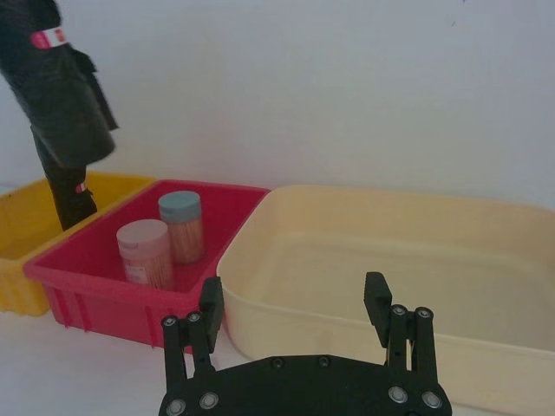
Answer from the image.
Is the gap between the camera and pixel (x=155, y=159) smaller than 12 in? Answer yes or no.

No.

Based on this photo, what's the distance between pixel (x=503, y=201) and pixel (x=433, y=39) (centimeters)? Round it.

My estimate is 22 cm.

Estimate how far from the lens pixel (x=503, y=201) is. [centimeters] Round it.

Looks like 43 cm.

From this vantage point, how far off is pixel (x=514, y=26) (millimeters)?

I'd estimate 395 mm.

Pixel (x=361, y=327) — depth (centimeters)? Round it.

About 23 cm.

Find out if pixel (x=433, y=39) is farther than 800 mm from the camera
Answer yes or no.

No.

